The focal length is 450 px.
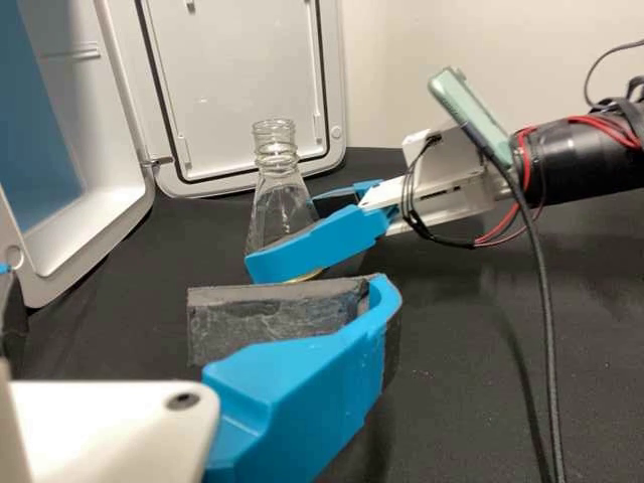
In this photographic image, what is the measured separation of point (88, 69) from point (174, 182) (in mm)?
156

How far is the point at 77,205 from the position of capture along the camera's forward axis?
546mm

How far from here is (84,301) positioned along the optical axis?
1.325 ft

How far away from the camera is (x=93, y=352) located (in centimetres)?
33.8

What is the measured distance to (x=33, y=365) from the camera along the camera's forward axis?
33.0cm

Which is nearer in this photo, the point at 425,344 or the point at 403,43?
the point at 425,344

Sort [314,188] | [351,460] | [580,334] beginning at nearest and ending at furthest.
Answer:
[351,460], [580,334], [314,188]

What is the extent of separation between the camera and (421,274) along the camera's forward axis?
1.299ft

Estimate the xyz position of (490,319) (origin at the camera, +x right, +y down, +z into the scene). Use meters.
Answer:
(0.126, 0.056, 0.334)

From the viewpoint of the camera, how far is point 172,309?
381 millimetres

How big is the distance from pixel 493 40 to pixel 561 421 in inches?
21.70

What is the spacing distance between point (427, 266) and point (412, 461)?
0.200 m

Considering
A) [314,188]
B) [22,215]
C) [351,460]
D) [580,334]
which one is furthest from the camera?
[314,188]

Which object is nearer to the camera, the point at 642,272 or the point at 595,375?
the point at 595,375

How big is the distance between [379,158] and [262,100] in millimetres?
209

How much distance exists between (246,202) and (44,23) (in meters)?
0.287

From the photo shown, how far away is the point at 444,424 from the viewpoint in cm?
25.5

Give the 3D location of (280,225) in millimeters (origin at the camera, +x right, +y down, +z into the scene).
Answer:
(-34, -15, 385)

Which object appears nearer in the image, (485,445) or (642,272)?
(485,445)

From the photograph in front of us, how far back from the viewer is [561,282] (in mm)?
369

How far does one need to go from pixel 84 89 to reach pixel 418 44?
17.87 inches

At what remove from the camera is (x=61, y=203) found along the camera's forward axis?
53.8 centimetres

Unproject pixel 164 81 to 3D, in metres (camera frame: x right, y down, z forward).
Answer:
(-0.187, -0.196, 0.547)
